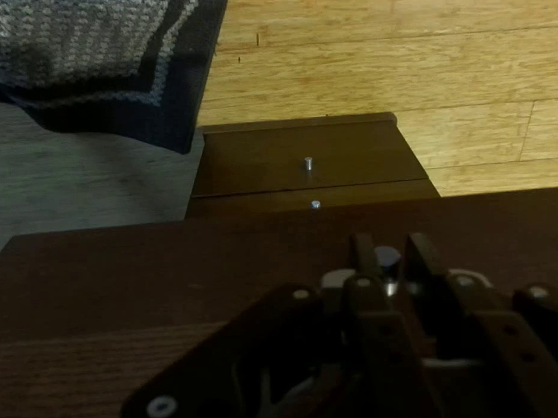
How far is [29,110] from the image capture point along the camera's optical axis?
0.738 meters

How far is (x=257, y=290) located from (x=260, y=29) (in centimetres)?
62.3

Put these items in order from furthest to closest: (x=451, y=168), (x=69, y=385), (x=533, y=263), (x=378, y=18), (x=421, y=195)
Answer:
(x=451, y=168) > (x=378, y=18) > (x=421, y=195) > (x=533, y=263) > (x=69, y=385)

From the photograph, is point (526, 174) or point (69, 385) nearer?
point (69, 385)

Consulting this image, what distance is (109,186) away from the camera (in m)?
0.898

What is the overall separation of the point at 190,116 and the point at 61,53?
0.674ft

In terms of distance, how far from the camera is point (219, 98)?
2.538ft

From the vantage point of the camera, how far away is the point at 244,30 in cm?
71.1

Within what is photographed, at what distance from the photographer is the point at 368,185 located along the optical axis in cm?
59.6

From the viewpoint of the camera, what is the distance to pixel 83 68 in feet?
2.273

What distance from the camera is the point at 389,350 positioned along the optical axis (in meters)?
0.090

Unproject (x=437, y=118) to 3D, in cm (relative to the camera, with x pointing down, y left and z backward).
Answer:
(-16.7, -29.2, -79.1)

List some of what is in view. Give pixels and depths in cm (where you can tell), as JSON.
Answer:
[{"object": "wooden floor", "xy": [522, 66], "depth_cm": 74.3}, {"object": "small metal knob", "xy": [387, 257]}]

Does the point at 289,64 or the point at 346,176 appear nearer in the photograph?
the point at 346,176

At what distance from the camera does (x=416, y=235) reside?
0.164 meters

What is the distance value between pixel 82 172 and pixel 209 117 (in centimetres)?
28.9

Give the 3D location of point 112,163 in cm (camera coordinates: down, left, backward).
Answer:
(-8.7, 32.0, -87.5)

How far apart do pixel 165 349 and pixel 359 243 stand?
0.257 ft
